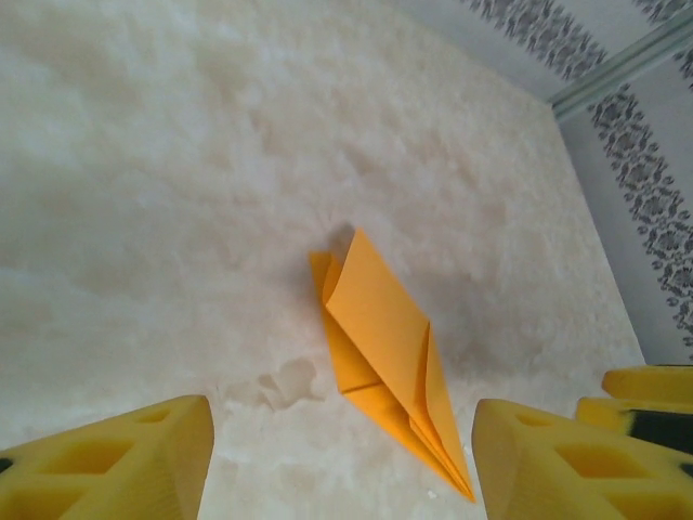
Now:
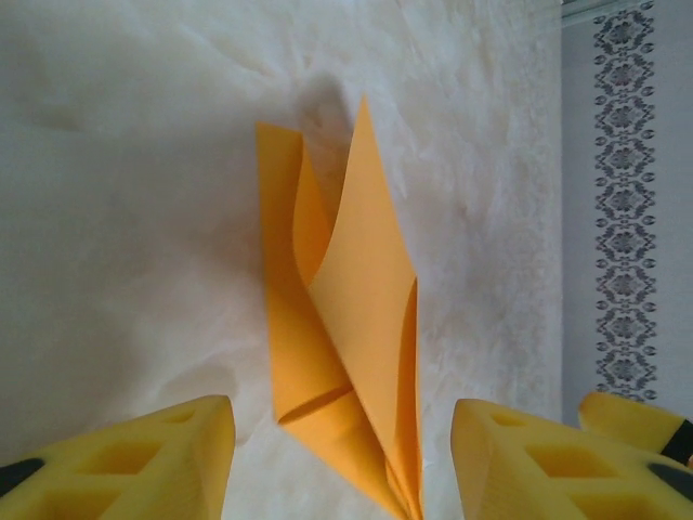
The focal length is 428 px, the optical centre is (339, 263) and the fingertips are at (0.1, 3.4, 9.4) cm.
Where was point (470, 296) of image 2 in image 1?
[491, 334]
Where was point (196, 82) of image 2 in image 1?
[279, 243]
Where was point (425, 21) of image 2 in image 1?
[404, 173]
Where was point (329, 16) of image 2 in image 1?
[338, 194]
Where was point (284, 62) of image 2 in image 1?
[317, 222]
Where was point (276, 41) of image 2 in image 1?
[312, 215]
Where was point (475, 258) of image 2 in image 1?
[490, 307]
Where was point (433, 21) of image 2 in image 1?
[411, 171]
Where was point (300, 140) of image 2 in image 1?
[329, 254]
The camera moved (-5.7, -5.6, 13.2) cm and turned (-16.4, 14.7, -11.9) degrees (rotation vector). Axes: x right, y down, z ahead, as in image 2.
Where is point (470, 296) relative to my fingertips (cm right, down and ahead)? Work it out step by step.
In image 1: (491, 334)
Lens distortion: small
Without the rotation = (491, 334) rotated by (16.4, -14.7, 11.9) degrees = (370, 227)
Shift in x = 370 - 470 = -100 px
Pixels from centre = 370 - 339 = 31 px
Depth = (focal length * move right - pixels from centre * move ahead) / shift = (428 * (-5.7) - 31 * 13.2) / (-100) = (-2439.6 - 409.2) / (-100) = -2848.8 / (-100) = 28.5 cm
Right of the camera = (x - centre x) * depth / focal length = (470 - 339) * 28.5 / 428 = 8.7 cm
Down from the camera = (y - centre y) * depth / focal length = (296 - 263) * 28.5 / 428 = 2.2 cm
From the fingertips = (right, down, depth) - fingertips = (8.7, 2.2, 28.5) - (0.1, 3.4, 9.4) = (8.6, -1.2, 19.1) cm
Would closing now pinch that exact spot? no
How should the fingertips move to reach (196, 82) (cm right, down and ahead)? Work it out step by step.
In image 1: (279, 243)
Lens distortion: small
Without the rotation = (279, 243) rotated by (16.4, -14.7, 11.9) degrees = (173, 82)
Shift in x = 173 - 196 = -23 px
Pixels from centre = 173 - 339 = -166 px
Depth = (focal length * move right - pixels from centre * move ahead) / shift = (428 * (-5.7) - (-166) * 13.2) / (-23) = (-2439.6 - (-2191.2)) / (-23) = -248.4 / (-23) = 10.8 cm
Right of the camera = (x - centre x) * depth / focal length = (196 - 339) * 10.8 / 428 = -3.6 cm
Down from the camera = (y - centre y) * depth / focal length = (82 - 263) * 10.8 / 428 = -4.6 cm
From the fingertips = (right, down, depth) - fingertips = (-3.6, -4.6, 10.8) - (0.1, 3.4, 9.4) = (-3.7, -8.0, 1.4) cm
Would closing now pinch that exact spot? no
